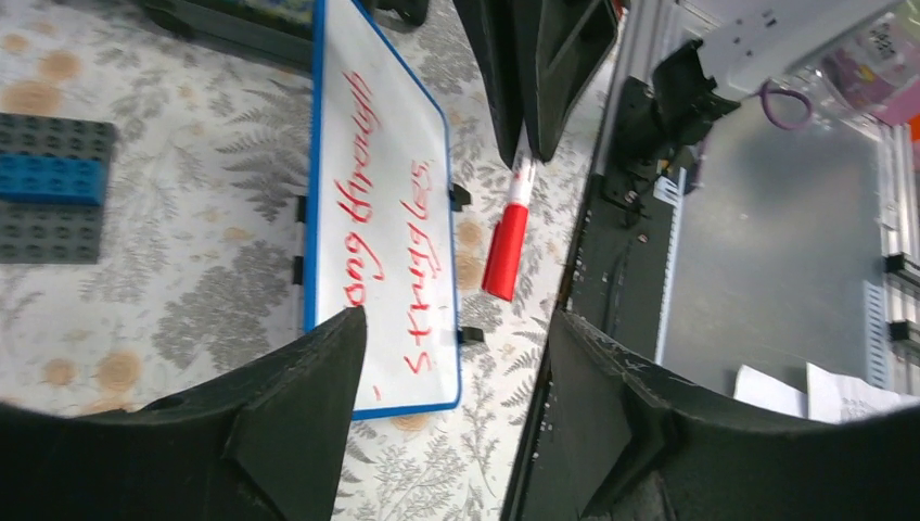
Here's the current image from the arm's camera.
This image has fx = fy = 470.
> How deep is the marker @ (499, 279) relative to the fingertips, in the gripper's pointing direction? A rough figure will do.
approx. 3cm
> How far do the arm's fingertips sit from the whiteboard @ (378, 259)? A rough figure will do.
approx. 18cm
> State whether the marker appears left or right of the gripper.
right
